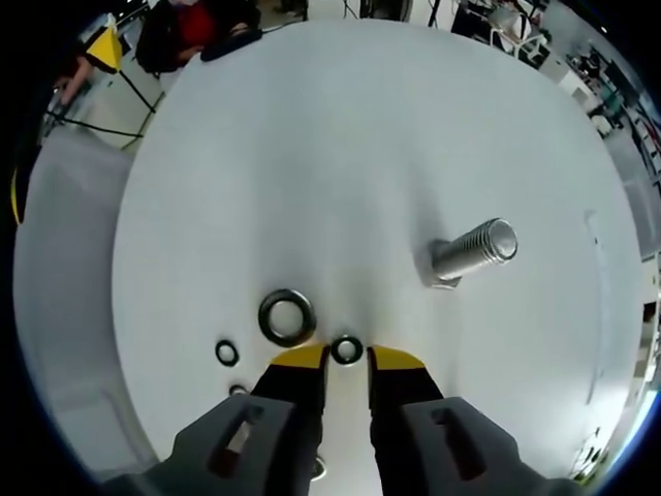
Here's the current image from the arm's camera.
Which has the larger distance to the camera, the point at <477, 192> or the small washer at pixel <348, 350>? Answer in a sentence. The more distant is the point at <477, 192>.
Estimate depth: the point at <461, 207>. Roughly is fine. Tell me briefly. Close to 145 mm.
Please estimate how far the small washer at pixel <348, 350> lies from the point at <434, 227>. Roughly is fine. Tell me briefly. roughly 99 mm
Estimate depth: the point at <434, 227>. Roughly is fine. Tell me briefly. Roughly 141 mm.
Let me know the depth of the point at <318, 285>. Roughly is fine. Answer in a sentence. The camera is 134 mm from the point at <318, 285>.
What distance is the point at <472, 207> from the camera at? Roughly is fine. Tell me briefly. Depth: 145 mm.
